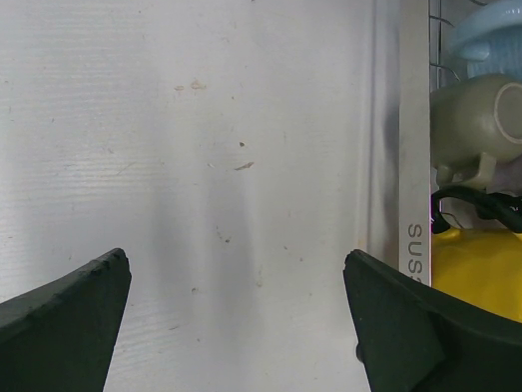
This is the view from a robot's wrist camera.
if the hand moves 20 centimeters straight ahead, does it still fall short of the small grey-beige mug near (484, 116)
True or false?

False

Robot, how far forward along the tool axis is the light blue mug near (509, 38) from your fingertips? Give it in centimeters.

18.0

How far left or right of the fingertips is the yellow mug near (502, 271)? Give it in centimeters. Positive means left.

-14.9

